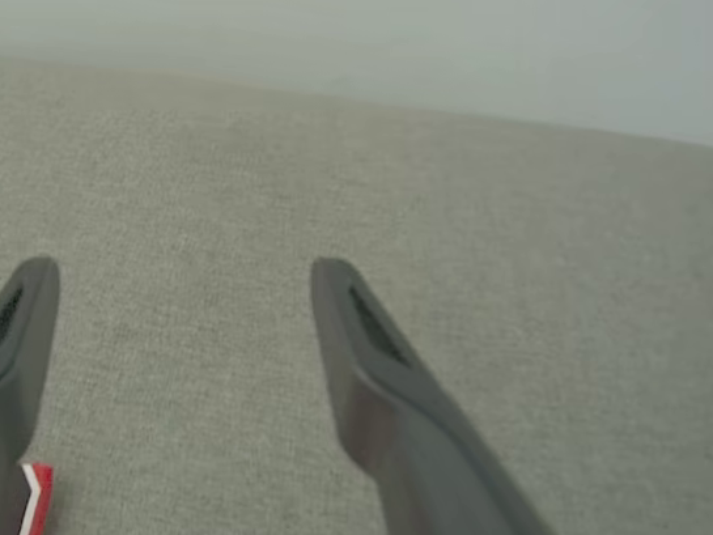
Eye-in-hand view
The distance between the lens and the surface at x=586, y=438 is 27.6 cm.
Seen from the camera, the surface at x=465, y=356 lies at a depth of 28.8 cm.
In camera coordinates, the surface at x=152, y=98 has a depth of 39.7 cm.
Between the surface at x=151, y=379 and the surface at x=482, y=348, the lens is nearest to the surface at x=151, y=379.
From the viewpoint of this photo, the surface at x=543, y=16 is 59.7 cm away.
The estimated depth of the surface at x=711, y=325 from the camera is 34.0 cm.
